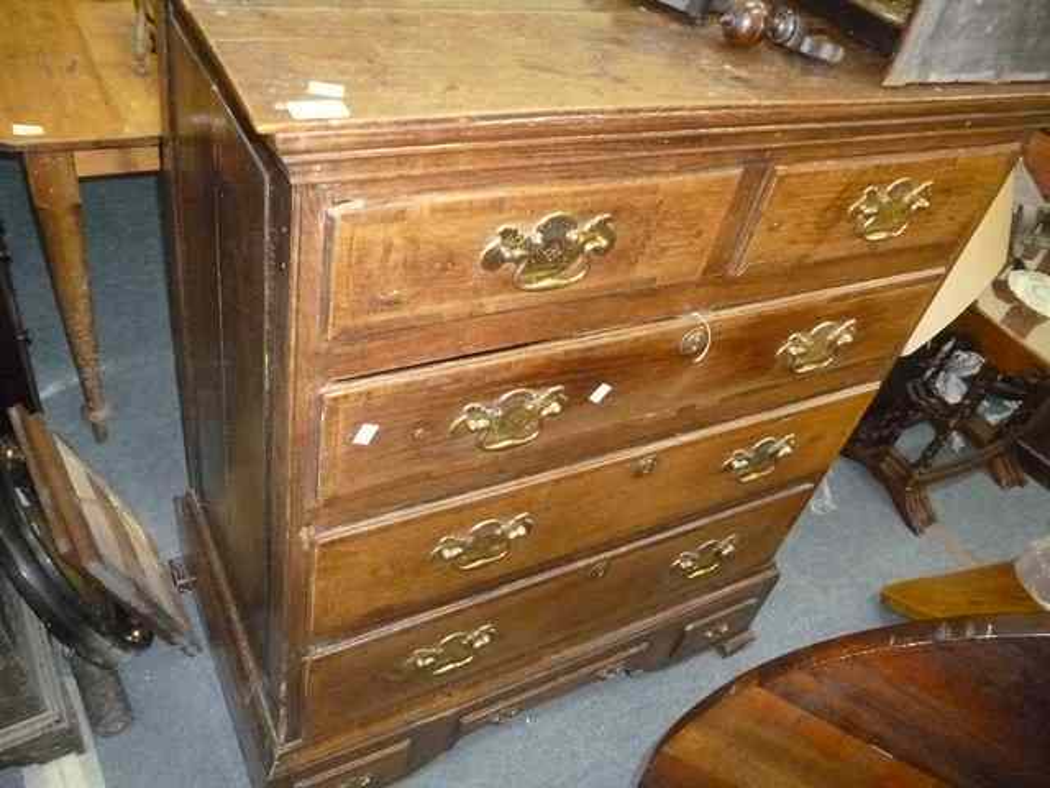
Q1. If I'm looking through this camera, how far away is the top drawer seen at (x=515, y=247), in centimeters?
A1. Approximately 124.1 cm

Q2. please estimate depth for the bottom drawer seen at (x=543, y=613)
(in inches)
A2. Approximately 69.7 in

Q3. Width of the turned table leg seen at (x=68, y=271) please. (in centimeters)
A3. Approximately 5.4 cm

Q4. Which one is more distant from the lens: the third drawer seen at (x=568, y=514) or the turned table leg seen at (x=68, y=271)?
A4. The turned table leg

